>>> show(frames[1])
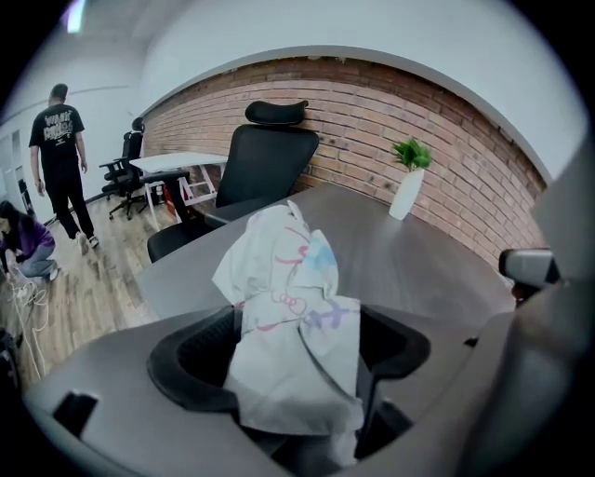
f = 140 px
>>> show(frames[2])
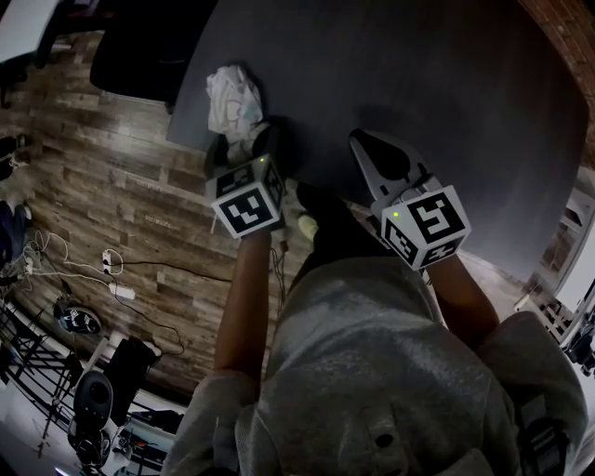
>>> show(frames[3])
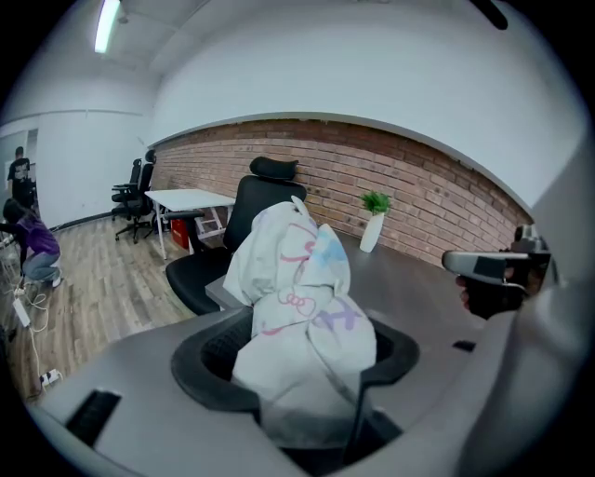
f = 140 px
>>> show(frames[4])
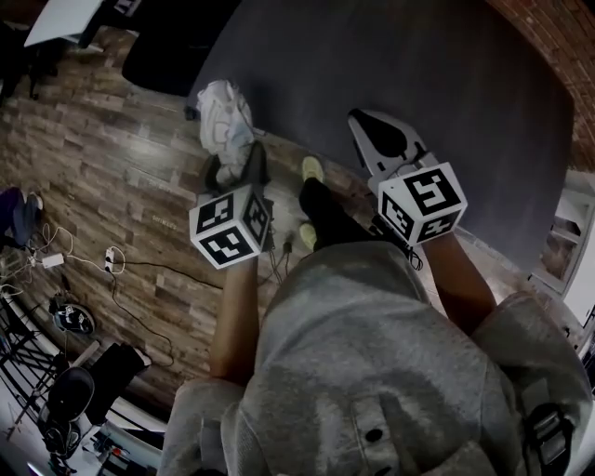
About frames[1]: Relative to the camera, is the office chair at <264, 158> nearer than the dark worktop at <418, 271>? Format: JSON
{"value": false}
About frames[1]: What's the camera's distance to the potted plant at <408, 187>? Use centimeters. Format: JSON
{"value_cm": 41}
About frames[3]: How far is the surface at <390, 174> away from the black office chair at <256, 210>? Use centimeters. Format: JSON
{"value_cm": 88}
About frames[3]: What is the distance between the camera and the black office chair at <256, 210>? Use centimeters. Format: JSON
{"value_cm": 90}
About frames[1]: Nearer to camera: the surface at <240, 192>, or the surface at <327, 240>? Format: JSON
{"value": "surface at <327, 240>"}
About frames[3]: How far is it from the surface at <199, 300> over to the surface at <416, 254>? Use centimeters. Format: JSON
{"value_cm": 126}
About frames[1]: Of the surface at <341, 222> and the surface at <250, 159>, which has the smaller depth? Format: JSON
{"value": "surface at <341, 222>"}
